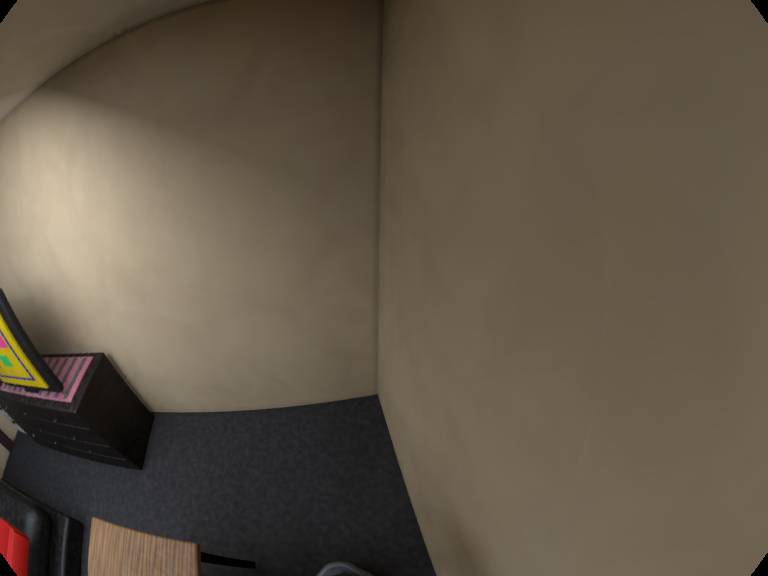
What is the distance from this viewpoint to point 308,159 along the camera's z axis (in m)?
1.157

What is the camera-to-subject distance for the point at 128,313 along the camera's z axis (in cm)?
127.7

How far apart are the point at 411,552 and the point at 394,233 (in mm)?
1856

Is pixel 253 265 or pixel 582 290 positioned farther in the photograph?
pixel 253 265

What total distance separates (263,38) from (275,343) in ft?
5.569

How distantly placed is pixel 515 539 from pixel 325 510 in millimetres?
1483

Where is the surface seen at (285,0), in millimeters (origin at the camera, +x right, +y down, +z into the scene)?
(-422, -1232, 693)

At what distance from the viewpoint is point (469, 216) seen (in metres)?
0.572

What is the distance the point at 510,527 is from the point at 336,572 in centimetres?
116.9

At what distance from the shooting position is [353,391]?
2154 millimetres

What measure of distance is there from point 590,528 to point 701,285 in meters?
0.389

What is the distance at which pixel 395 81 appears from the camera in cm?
86.4

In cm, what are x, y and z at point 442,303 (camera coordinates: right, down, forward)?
(16.4, 4.3, 77.5)

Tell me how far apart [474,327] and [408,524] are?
159.7 cm

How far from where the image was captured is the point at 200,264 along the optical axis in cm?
127.9

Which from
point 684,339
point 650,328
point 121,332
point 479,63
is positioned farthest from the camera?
point 121,332

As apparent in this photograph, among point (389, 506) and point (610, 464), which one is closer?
point (610, 464)

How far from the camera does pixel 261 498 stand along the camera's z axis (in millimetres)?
1413

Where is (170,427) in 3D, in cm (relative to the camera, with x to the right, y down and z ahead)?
(-184.6, 120.6, 172.2)

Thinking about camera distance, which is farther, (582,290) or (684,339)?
(582,290)

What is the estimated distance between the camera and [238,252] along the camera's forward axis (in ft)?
4.296

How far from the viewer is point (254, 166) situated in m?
1.105

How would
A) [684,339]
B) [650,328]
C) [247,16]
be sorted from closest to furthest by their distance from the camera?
[684,339]
[650,328]
[247,16]
